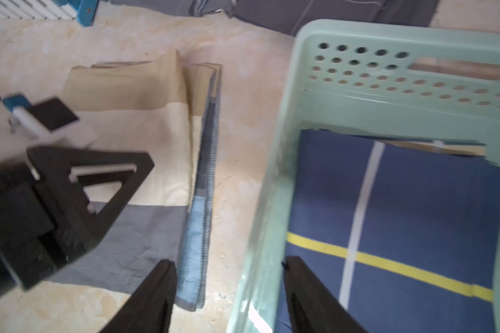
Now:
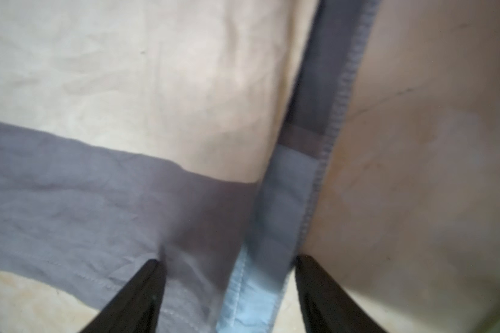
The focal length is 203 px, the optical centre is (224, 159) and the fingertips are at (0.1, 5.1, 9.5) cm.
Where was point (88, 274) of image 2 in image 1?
[117, 270]
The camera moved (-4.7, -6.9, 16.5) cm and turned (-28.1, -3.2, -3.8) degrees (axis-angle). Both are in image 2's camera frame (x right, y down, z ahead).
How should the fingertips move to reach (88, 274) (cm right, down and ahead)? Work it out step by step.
Match in image 1: (117, 270)
Lens distortion: small
Without the rotation = (117, 270) rotated by (28.1, 3.2, 3.8) degrees = (139, 154)
Shift in y = 154 − 274 = -120 px
Pixels from centre = 154 − 159 = -5 px
Depth = (focal length × move down − pixels from centre × move ahead) / shift = (203 × (-6.9) − (-5) × 16.5) / (-120) = (-1400.7 − (-82.5)) / (-120) = -1318.2 / (-120) = 11.0 cm
Right of the camera ≈ -7.4 cm
Down from the camera ≈ 5.8 cm
From the fingertips = (right, down, depth) − fingertips = (-7.4, 5.8, 11.0) − (0.1, 5.1, 9.5) = (-7.5, 0.7, 1.5) cm
Between the fingers? no
